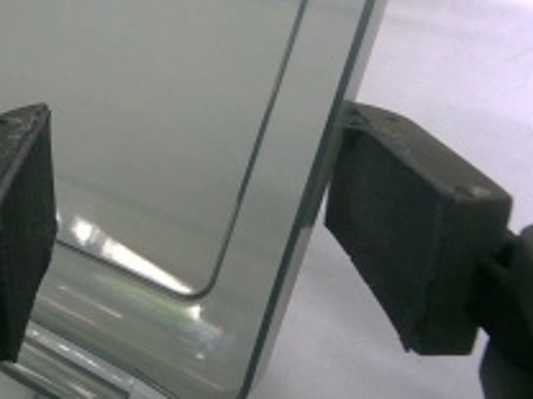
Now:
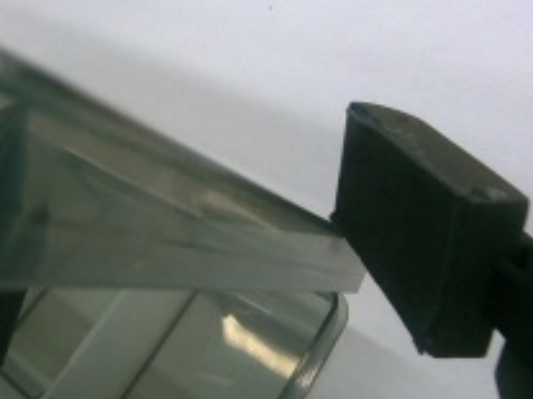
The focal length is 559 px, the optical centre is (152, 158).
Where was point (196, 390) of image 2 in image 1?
out of view
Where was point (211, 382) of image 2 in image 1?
out of view
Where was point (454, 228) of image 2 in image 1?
on the gripper
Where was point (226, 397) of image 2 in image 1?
out of view
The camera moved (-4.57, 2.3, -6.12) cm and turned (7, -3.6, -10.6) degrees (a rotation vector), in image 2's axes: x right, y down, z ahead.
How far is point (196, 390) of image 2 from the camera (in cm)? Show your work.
Match in image 1: out of view, so can't triangulate
Estimated depth ≈ 17.1 cm
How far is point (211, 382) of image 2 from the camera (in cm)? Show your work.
Match in image 1: out of view, so can't triangulate
Estimated depth ≈ 17.1 cm
